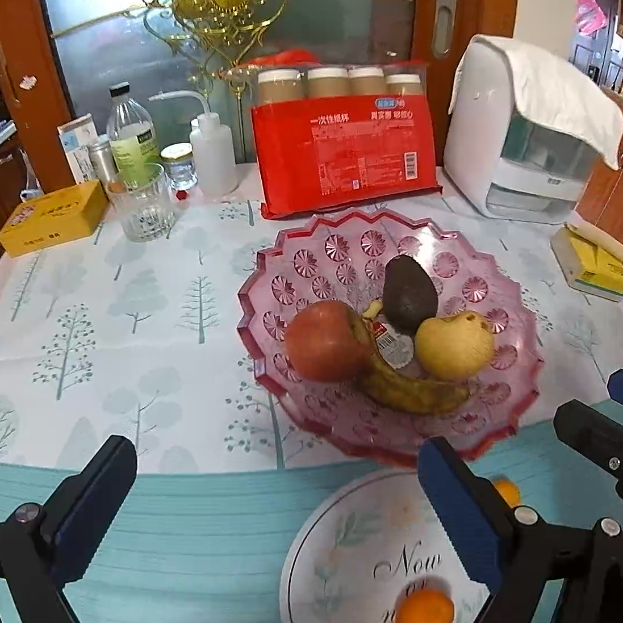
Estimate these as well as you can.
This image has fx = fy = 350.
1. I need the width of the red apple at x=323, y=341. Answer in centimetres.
6.5 cm
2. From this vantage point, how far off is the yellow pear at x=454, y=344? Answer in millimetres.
258 mm
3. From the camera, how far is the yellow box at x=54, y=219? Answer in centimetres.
43.6 cm
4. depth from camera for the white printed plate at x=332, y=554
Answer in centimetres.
23.2 cm
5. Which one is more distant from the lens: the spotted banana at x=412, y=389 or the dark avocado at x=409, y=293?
The dark avocado
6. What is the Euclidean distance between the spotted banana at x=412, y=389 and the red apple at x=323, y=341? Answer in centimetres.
8.2 cm
